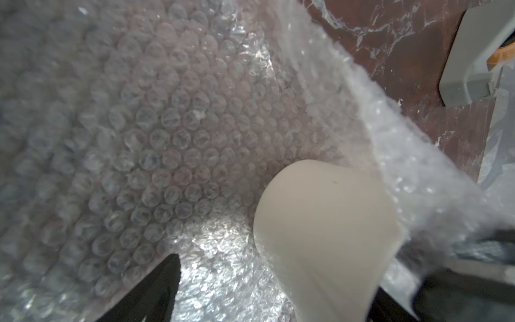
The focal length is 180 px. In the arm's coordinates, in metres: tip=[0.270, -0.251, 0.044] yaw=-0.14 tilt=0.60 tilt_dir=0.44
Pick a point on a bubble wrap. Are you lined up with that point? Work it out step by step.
Bubble wrap: pixel (165, 101)
Going straight down, the gripper lands at: (233, 233)
Gap right in the picture ≈ -0.035 m
Gap up in the picture ≈ 0.078 m
Picture right, in the arm's axes = (cos(yaw), sin(yaw)) = (cos(-0.14), sin(-0.14)) = (0.990, -0.140)
Picture up, in the arm's axes = (-sin(yaw), cos(yaw)) = (0.140, 0.990)
Move = gap right × picture right + gap up × picture up = -0.035 × (0.990, -0.140) + 0.078 × (0.140, 0.990) = (-0.024, 0.082) m
New position = tip + move = (0.270, -0.251) + (-0.024, 0.082) = (0.246, -0.169) m
Distance to move = √((-0.024)² + 0.082²) = 0.085 m
Lined up (within 0.02 m)? 0.085 ≥ 0.02, so no
